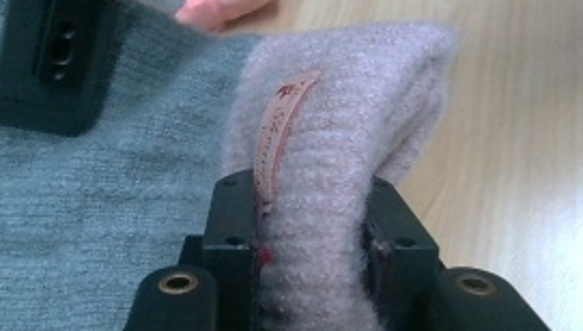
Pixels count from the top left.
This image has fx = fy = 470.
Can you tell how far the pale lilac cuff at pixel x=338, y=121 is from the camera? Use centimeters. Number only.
9.3
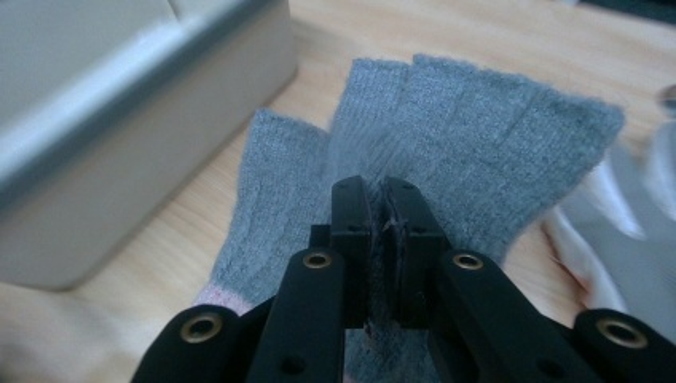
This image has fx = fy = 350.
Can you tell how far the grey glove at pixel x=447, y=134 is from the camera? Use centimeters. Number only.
10.7
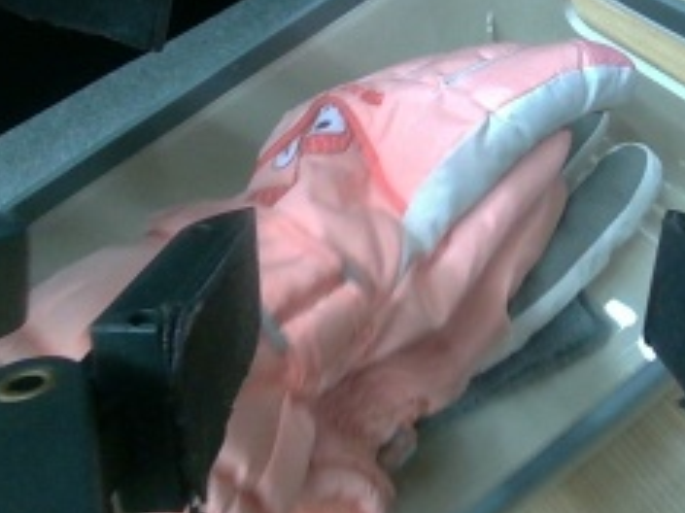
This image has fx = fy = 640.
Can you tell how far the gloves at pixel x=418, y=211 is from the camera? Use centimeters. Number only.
16.6
